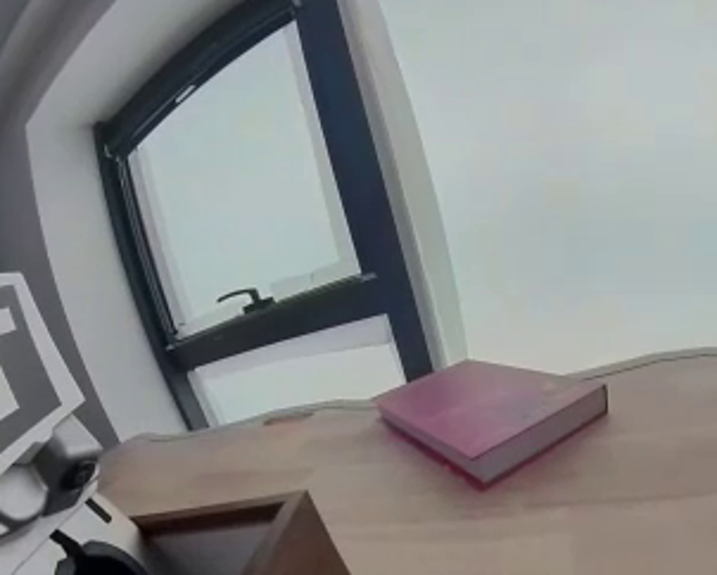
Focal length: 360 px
**Question:** Tell me the distance from the viewpoint to the spot at pixel (x=240, y=485).
A. 0.60 meters
B. 0.38 meters
C. 0.15 meters
D. 0.24 meters
**Answer:** B. 0.38 meters

**Question:** Would you say the spot at pixel (x=414, y=343) sits under 0.51 meters away from the camera?
A. Yes
B. No
**Answer:** B. No

**Question:** Can you tell how far the spot at pixel (x=160, y=545) is from the camera?
A. 0.14 meters
B. 0.26 meters
**Answer:** A. 0.14 meters

**Question:** Which object, the spot at pixel (x=162, y=119) or the spot at pixel (x=155, y=457), has more distance to the camera?
A. the spot at pixel (x=162, y=119)
B. the spot at pixel (x=155, y=457)
**Answer:** A. the spot at pixel (x=162, y=119)

**Question:** How far into the scene is the spot at pixel (x=205, y=343), counting from the camera?
A. 1.18 meters
B. 1.85 meters
**Answer:** A. 1.18 meters

**Question:** How far back from the lens is the spot at pixel (x=276, y=348)?
A. 0.63 meters
B. 1.84 meters
C. 1.08 meters
D. 3.14 meters
**Answer:** C. 1.08 meters

